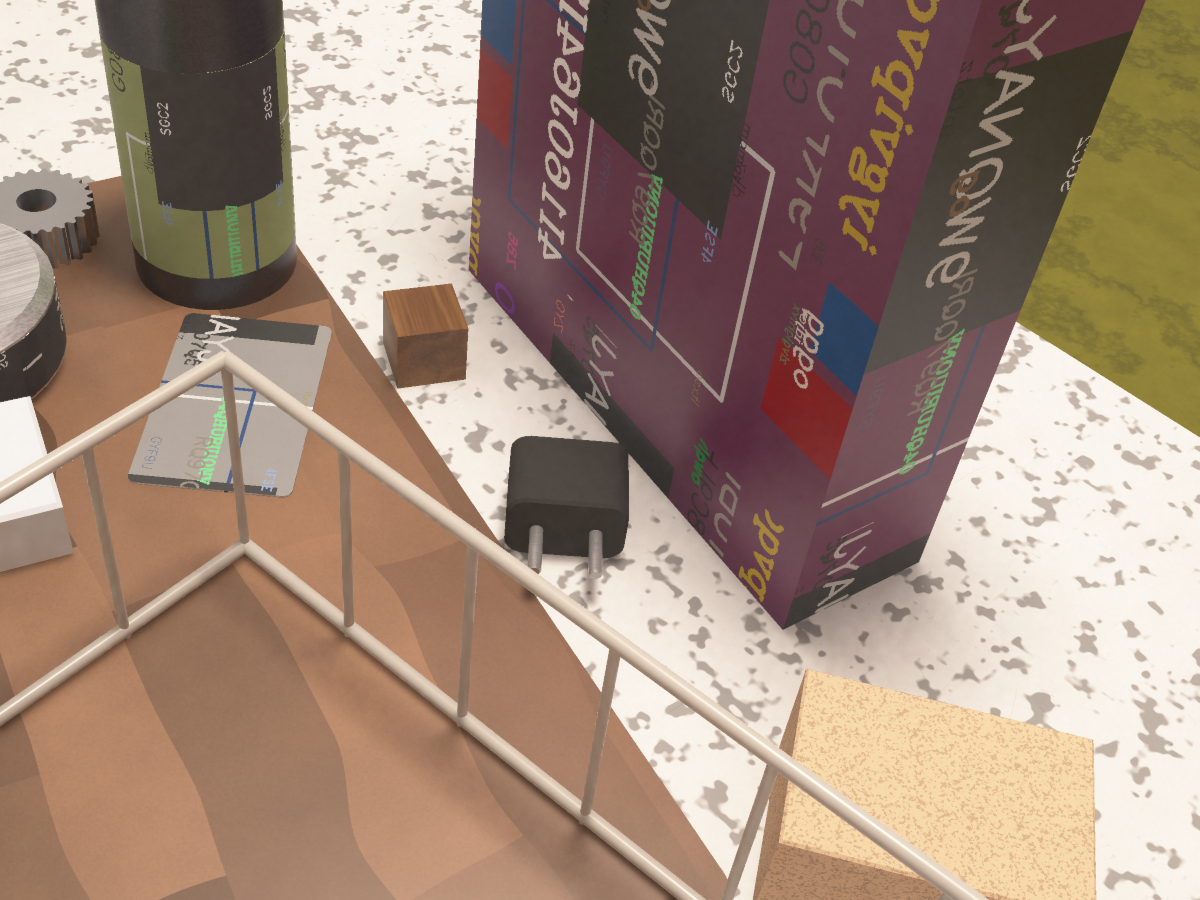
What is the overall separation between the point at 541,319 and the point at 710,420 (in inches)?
4.01

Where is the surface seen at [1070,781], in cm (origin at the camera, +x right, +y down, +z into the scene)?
(12.4, 8.7, 38.4)

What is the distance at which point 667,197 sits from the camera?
1.431 ft

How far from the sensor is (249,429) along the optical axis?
0.501 meters

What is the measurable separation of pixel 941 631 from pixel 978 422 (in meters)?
0.104

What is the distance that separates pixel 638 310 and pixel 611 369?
3.5cm

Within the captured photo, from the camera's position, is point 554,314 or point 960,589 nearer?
point 960,589

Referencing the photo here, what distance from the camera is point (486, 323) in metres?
0.554

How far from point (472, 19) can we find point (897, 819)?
475 mm

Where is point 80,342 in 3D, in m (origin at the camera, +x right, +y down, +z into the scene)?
(-0.186, -0.039, 0.523)

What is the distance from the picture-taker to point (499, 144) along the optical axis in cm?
51.6

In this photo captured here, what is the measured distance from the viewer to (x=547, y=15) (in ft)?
1.506

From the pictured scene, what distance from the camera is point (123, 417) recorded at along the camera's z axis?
0.384m

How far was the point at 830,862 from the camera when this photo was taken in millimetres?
364

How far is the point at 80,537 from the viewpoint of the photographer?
0.462 metres

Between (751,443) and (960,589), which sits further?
(960,589)

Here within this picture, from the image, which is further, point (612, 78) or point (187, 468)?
point (187, 468)
